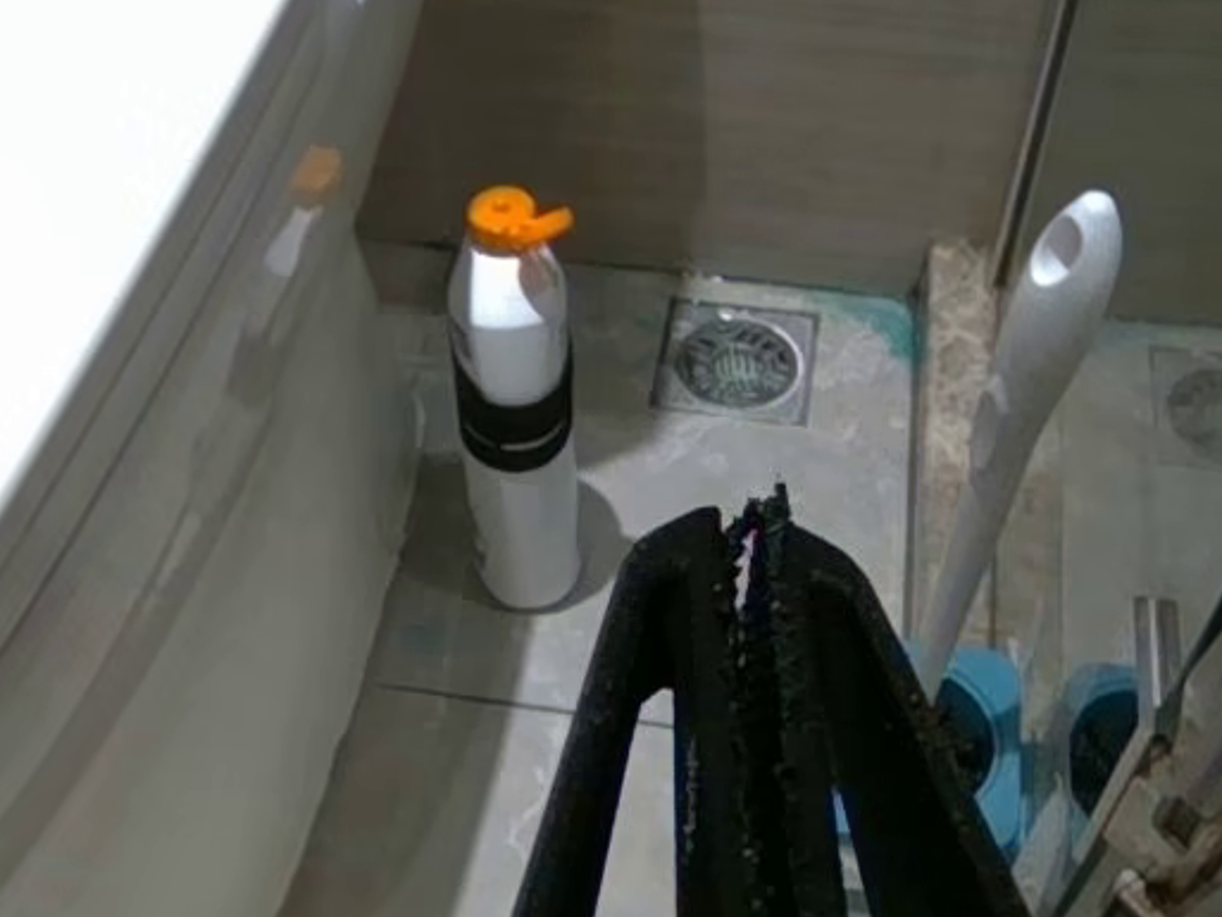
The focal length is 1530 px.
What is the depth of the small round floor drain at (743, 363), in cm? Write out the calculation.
True size: about 7.9 cm
Endpoints: (672, 363), (796, 363)
Apparent size = 796 - 672 = 124 px
Depth = focal length * true size / apparent size = 1530 * 7.9 / 124 = 97.5 cm
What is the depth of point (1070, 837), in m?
0.537
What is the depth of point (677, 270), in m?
1.008
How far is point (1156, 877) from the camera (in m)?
0.469
